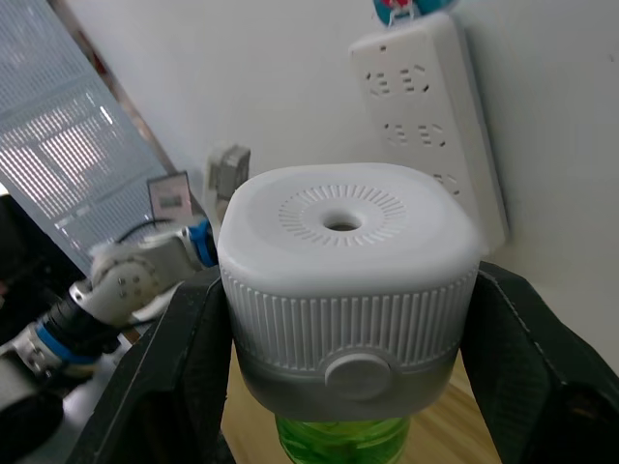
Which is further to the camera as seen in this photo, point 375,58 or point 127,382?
point 375,58

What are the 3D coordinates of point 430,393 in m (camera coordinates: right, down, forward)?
(0.026, 0.035, 0.082)

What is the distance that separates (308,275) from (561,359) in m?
0.043

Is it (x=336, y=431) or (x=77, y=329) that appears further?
(x=77, y=329)

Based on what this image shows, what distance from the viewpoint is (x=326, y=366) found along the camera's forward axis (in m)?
0.073

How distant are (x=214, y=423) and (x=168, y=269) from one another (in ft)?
0.917

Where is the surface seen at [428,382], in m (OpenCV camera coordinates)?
(0.025, 0.032, 0.080)

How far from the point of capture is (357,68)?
0.275 metres

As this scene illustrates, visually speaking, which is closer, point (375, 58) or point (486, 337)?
point (486, 337)

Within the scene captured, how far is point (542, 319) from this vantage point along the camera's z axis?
0.219 feet

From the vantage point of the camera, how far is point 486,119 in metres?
0.248

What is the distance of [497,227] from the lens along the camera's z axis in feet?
0.919

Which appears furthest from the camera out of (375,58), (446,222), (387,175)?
(375,58)

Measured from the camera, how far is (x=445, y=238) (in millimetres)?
75

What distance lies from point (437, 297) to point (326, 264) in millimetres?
21

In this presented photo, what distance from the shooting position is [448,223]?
0.260 feet

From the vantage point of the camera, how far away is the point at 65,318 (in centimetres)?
32.4

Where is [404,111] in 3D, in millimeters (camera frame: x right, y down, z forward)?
(66, -84, 264)

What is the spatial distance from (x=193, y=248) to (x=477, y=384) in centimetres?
29.5

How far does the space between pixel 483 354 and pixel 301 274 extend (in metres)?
0.044

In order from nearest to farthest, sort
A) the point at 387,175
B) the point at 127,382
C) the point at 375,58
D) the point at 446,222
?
the point at 127,382
the point at 446,222
the point at 387,175
the point at 375,58

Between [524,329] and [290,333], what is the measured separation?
1.61 inches

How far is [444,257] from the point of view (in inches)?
2.74
